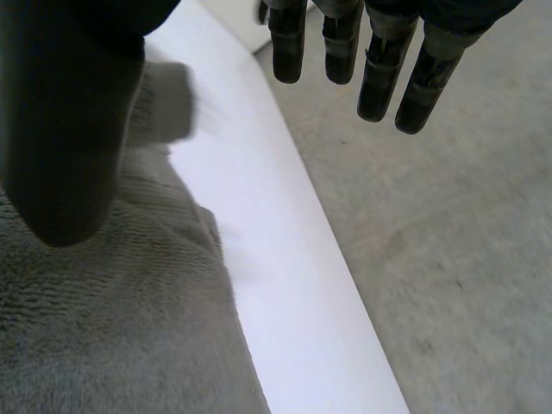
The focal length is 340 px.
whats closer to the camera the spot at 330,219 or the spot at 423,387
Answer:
spot at 423,387
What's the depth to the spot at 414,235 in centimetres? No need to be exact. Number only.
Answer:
62
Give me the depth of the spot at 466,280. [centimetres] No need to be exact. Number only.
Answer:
57
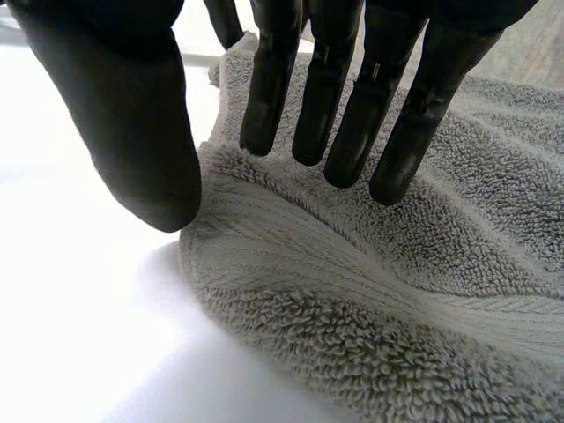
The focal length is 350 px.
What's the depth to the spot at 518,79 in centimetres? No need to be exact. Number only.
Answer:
58
